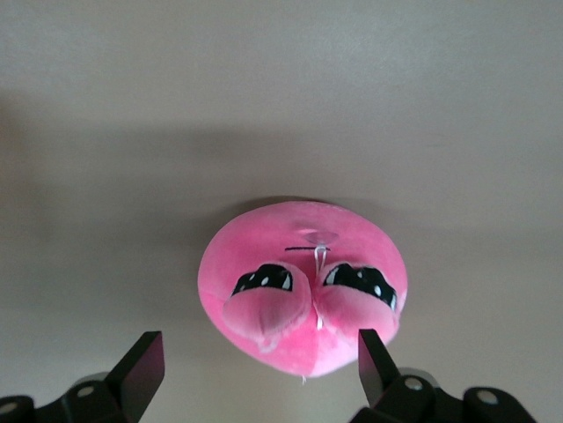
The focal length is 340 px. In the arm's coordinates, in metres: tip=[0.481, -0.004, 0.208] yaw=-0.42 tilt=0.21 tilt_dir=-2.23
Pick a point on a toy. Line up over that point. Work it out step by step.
Toy: pixel (297, 275)
Spot straight below the gripper: (269, 279)
Error right in the image ≈ 0.017 m
Error up in the image ≈ 0.000 m
Image right, in the arm's axes = (cos(yaw), sin(yaw)) = (cos(-0.42), sin(-0.42)) = (0.913, -0.408)
Image up, in the arm's axes = (-sin(yaw), cos(yaw)) = (0.408, 0.913)
Move = error right × image right + error up × image up = 0.017 × (0.913, -0.408) + 0.000 × (0.408, 0.913) = (0.016, -0.007) m
Goal = tip + move = (0.481, -0.004) + (0.016, -0.007) = (0.497, -0.011) m
Length of the move = √(0.016² + (-0.007)²) = 0.017 m
Lined up before the move (within 0.02 m)? 0.017 < 0.02, so yes
